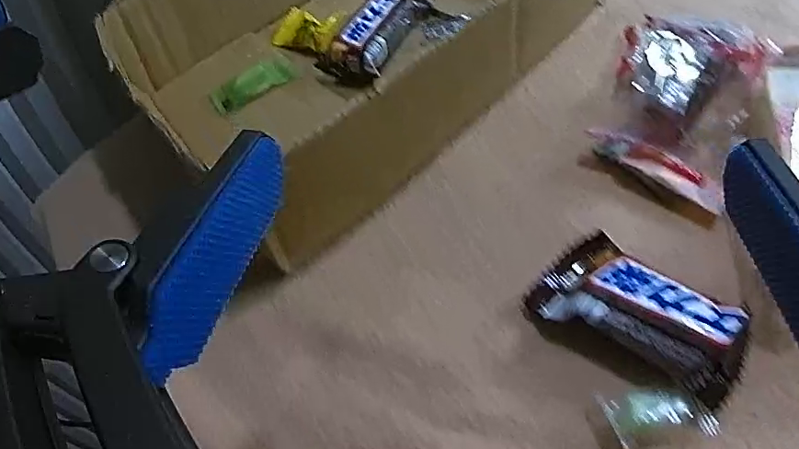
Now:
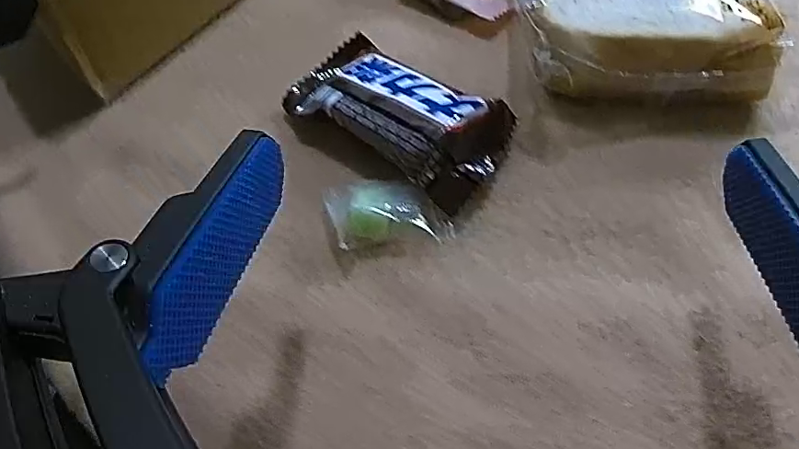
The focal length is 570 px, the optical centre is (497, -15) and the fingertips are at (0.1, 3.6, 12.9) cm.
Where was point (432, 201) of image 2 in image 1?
[702, 404]
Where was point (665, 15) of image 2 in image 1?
out of view
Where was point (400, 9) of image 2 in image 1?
[617, 191]
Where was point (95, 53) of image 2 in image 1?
[285, 231]
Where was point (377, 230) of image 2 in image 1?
[652, 432]
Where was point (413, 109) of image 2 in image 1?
[687, 326]
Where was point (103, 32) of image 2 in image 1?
[297, 210]
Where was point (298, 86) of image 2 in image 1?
[538, 284]
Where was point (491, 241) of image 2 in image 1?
[740, 425]
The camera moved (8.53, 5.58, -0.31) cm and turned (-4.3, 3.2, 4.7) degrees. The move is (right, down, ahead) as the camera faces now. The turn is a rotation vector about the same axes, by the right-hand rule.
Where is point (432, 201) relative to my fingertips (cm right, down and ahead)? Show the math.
Same point in image 1: (702, 404)
Lens distortion: too large to triangulate
Depth: about 15.5 cm
Right of the camera: about -1.9 cm
Down from the camera: about 6.2 cm
Offset = (right, down, depth) - fingertips = (-1.9, 6.2, 15.5) - (0.1, 3.6, 12.9) = (-2.0, 2.6, 2.6) cm
Between the fingers? no
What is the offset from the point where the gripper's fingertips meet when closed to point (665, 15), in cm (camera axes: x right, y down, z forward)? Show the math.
Same point in image 1: out of view, so can't triangulate
Depth: about 17.3 cm
Right of the camera: about 5.3 cm
Down from the camera: about 0.9 cm
Offset = (right, down, depth) - fingertips = (5.3, 0.9, 17.3) - (0.1, 3.6, 12.9) = (5.2, -2.7, 4.4) cm
Between the fingers? no
